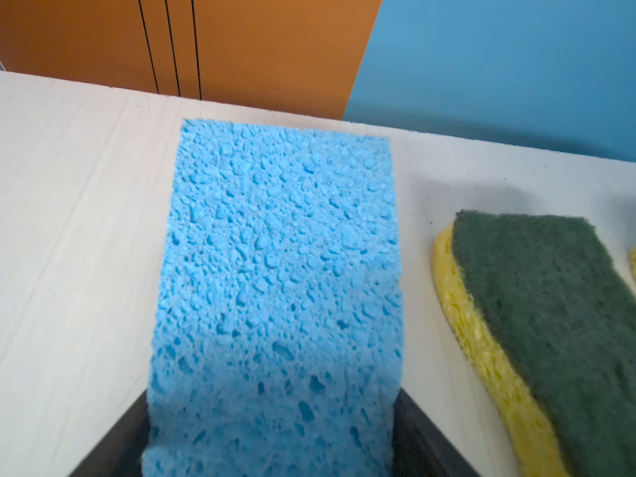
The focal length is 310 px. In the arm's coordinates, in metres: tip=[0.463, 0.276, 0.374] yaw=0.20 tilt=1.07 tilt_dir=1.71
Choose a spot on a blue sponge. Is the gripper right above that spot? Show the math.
Blue sponge: at (278, 270)
Spot straight below the gripper: (271, 407)
Gap right in the image ~ -0.002 m
Gap up in the image ~ 0.029 m
Image right, in the arm's axes = (cos(yaw), sin(yaw)) = (cos(0.20), sin(0.20)) = (0.980, 0.199)
Image up, in the arm's axes = (-sin(yaw), cos(yaw)) = (-0.199, 0.980)
Move = gap right * image right + gap up * image up = -0.002 * (0.980, 0.199) + 0.029 * (-0.199, 0.980) = (-0.008, 0.028) m
Target = tip + move = (0.463, 0.276) + (-0.008, 0.028) = (0.455, 0.304) m
Distance to move = sqrt((-0.008)**2 + 0.028**2) = 0.029 m
Lined up (within 0.02 m)? 0.029 >= 0.02, so no
